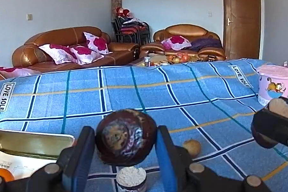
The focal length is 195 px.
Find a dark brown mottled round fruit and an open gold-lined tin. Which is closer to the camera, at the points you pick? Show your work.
Dark brown mottled round fruit: at (126, 140), depth ≈ 11.0 cm
Open gold-lined tin: at (25, 141), depth ≈ 24.5 cm
Compare the depths: 11.0 < 24.5
Closer to the camera: dark brown mottled round fruit
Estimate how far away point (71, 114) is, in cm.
36.4
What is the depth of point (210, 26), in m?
3.79
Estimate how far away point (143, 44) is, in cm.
406.3
